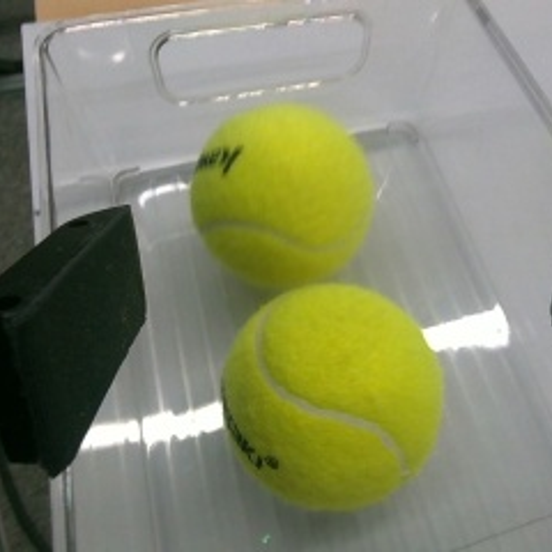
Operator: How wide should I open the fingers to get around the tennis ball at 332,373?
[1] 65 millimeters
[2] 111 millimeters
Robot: 1
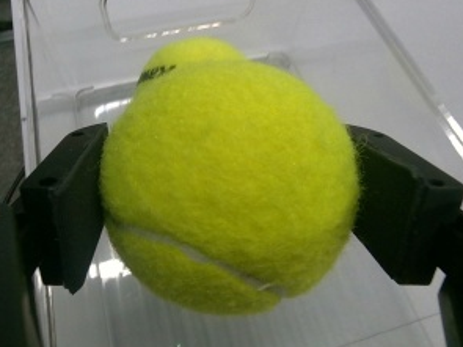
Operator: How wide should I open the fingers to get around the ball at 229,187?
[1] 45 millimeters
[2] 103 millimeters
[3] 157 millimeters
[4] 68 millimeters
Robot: 4
